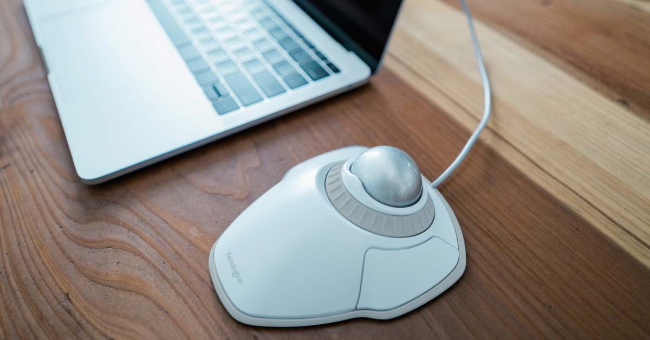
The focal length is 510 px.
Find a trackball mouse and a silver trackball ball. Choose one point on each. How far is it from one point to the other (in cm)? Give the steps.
Trackball mouse: pixel (339, 243), depth ~ 25.3 cm
Silver trackball ball: pixel (389, 175), depth ~ 25.7 cm
Offset in the image plane ~ 4.2 cm
Depth offset = 25.7 - 25.3 = 0.4 cm
Straight-line distance = sqrt(offset in the image plane**2 + depth offset**2) = sqrt(4.2**2 + 0.4**2) = 4.2 cm
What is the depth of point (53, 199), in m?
0.307
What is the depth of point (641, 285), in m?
0.290
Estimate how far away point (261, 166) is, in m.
0.336
